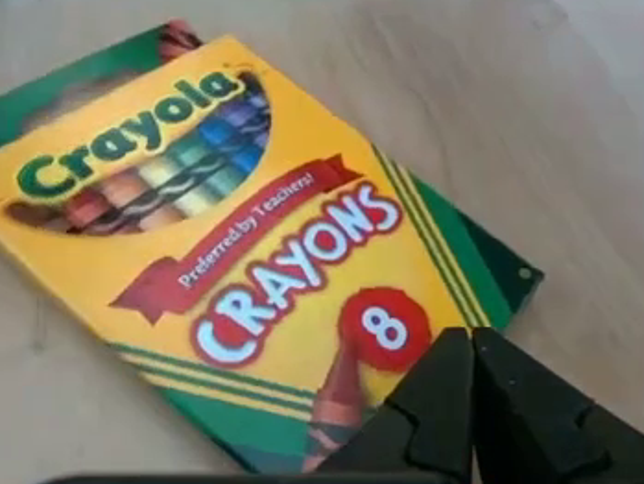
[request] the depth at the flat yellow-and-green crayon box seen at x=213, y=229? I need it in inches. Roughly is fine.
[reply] 5
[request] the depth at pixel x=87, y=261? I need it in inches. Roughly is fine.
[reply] 5
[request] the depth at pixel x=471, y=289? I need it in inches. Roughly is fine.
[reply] 5
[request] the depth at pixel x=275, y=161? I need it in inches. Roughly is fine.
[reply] 5
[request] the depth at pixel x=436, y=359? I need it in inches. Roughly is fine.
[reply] 3
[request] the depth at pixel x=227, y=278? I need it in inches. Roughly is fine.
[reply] 5
